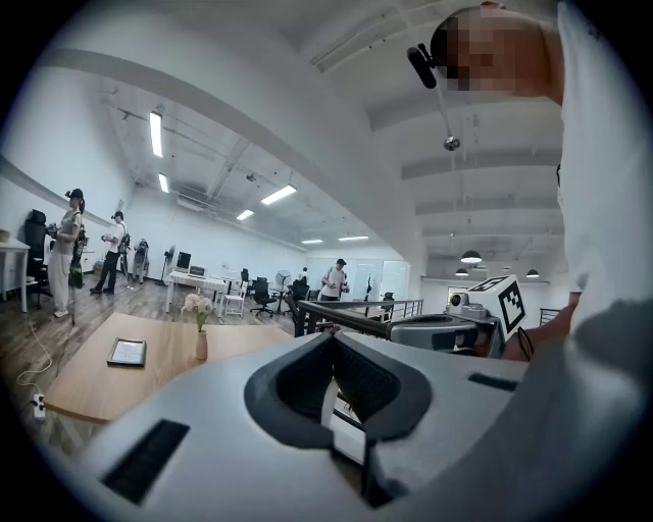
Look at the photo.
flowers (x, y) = (197, 303)
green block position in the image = Green block not visible
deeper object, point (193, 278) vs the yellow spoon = Not in this picture
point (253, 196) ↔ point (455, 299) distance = 18 feet
